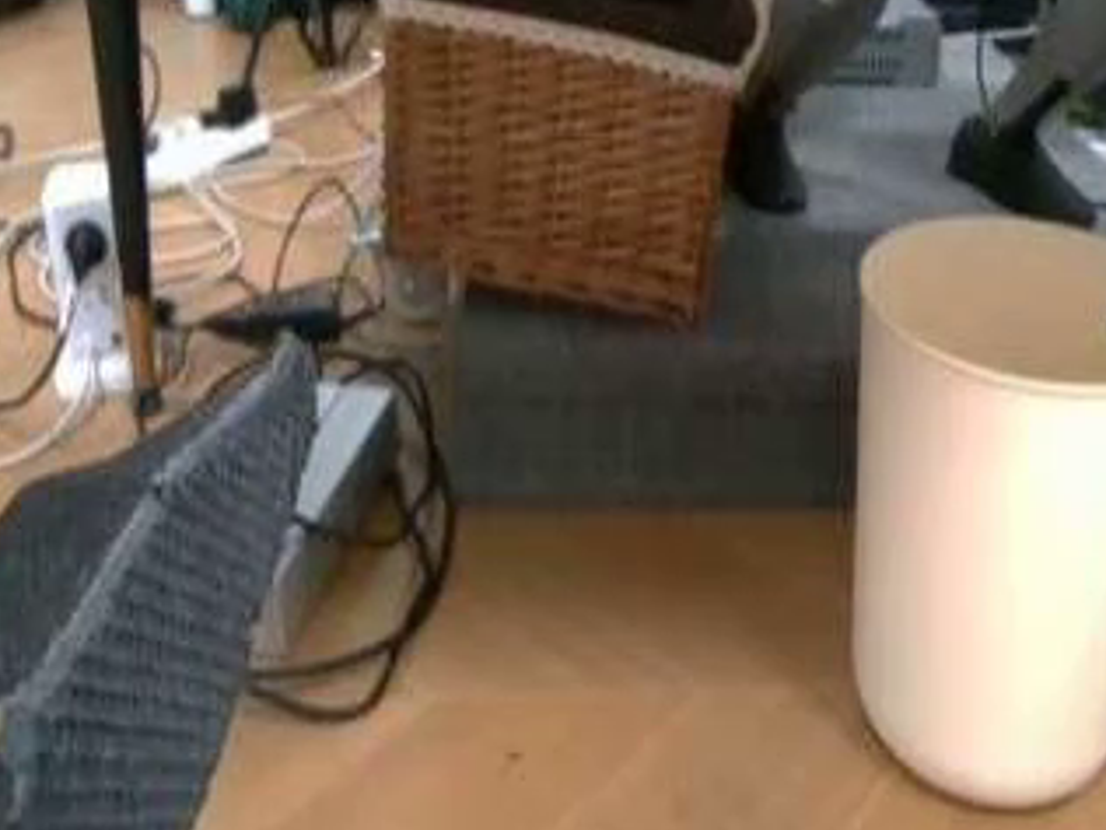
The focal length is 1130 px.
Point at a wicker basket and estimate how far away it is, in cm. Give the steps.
Position in the image: (547, 152)
Edges: (385, 128), (718, 194)
Size in the image = √((718 - 385)² + (194 - 128)²) = 339 px
True size ≈ 29.4 cm
Depth = focal length · true size / size in the image = 1130 · 29.4 / 339 = 98.0 cm
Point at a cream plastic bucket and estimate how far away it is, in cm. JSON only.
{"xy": [1023, 432], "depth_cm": 65.1}
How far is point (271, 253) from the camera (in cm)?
145.2
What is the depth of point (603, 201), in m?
1.003
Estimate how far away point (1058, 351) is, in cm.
83.0
